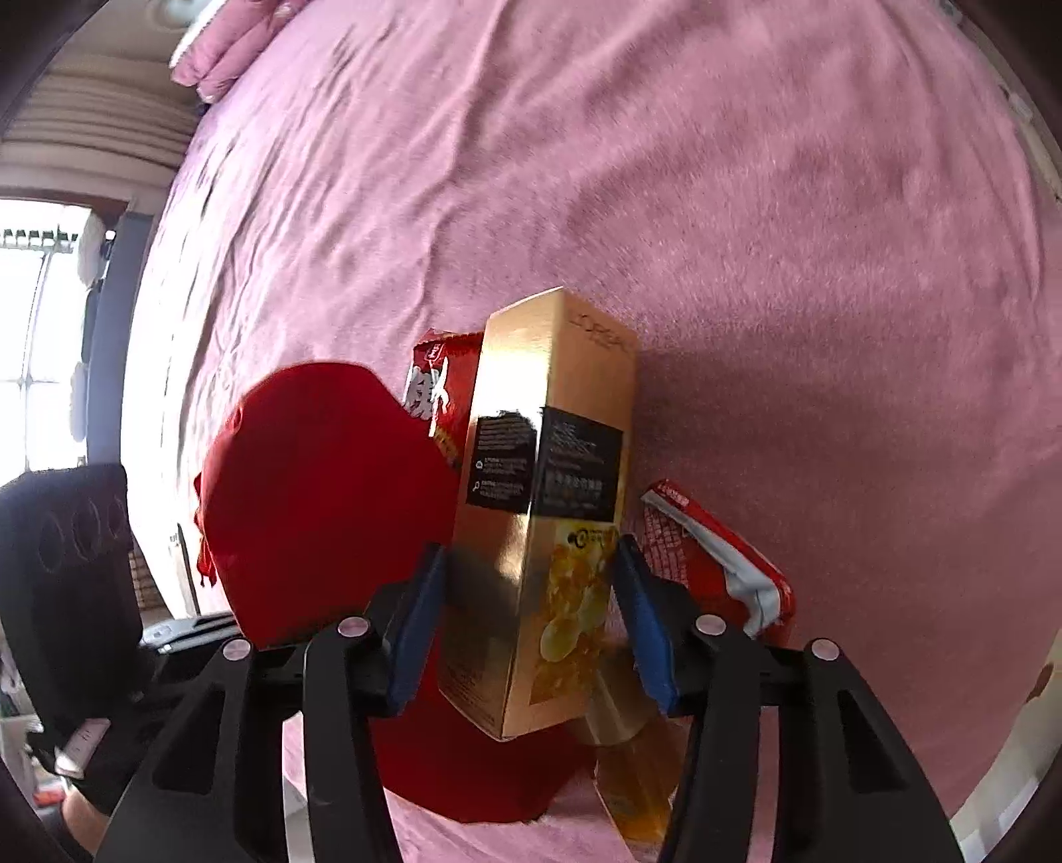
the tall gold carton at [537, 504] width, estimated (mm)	46
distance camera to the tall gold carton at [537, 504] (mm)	97
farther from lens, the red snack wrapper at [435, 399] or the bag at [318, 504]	red snack wrapper
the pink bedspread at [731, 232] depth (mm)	120
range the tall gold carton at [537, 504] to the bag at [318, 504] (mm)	79
